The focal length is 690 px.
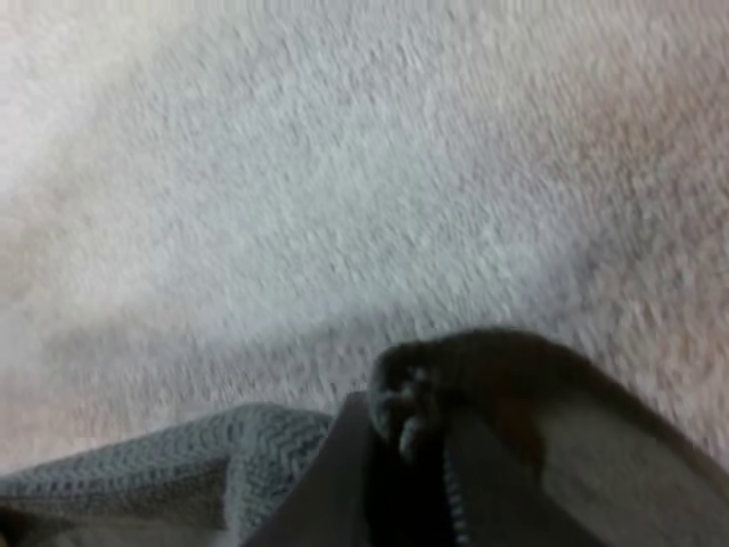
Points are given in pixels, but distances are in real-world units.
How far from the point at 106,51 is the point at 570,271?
26.7 cm

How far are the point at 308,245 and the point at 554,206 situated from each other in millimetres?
107

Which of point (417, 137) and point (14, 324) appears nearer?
point (417, 137)

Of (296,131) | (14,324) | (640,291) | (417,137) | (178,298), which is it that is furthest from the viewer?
(14,324)

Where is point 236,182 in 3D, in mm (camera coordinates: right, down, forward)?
(-60, -45, 306)

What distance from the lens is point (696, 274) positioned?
0.192 metres

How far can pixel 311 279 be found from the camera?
0.284m

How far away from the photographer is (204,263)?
32.6 cm

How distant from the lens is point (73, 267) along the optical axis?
0.398 metres

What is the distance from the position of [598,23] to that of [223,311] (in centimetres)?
19.9

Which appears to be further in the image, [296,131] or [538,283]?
[296,131]

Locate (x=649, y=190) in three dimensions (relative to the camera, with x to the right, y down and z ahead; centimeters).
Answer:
(7.8, -2.6, 19.8)

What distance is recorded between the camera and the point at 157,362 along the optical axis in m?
0.357

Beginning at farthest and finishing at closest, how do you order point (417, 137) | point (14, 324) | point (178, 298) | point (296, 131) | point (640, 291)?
point (14, 324)
point (178, 298)
point (296, 131)
point (417, 137)
point (640, 291)

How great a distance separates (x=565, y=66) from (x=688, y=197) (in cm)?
5.3

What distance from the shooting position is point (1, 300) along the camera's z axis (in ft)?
1.495

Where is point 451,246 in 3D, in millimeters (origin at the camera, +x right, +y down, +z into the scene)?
(27, -13, 240)

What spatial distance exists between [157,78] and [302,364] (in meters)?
0.155

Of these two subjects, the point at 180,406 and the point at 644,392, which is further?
the point at 180,406

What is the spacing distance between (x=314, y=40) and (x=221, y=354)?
14.7 centimetres

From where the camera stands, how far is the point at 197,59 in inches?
12.31

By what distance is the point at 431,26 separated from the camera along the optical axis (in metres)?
0.236

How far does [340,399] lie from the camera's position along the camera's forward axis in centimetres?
28.1
